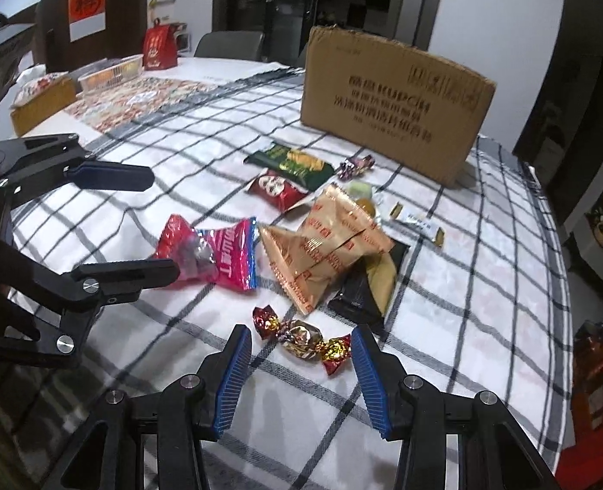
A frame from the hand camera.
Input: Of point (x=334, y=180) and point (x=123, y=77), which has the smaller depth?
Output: point (x=334, y=180)
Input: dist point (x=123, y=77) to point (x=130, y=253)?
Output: 859 millimeters
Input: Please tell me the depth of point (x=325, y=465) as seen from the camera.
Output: 109 millimeters
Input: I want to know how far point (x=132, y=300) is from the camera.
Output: 102 millimeters
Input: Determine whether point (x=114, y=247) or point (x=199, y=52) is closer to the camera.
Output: point (x=114, y=247)
